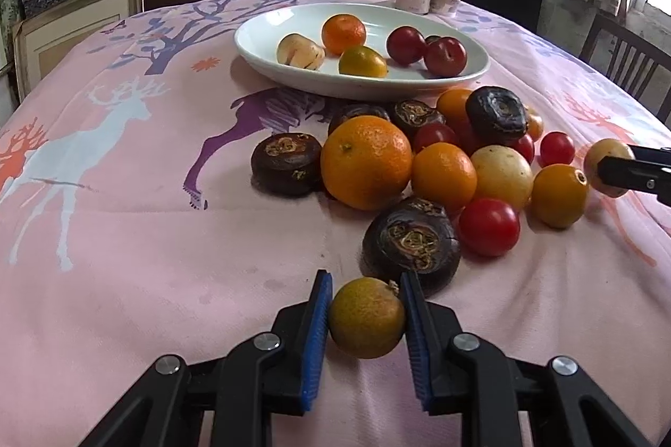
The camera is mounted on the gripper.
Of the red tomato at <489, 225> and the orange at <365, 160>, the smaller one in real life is the red tomato.
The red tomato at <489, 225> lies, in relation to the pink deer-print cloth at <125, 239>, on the right side of it in the image.
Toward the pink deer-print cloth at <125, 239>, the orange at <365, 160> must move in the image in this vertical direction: down.
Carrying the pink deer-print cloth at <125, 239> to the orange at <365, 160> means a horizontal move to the right in the frame.
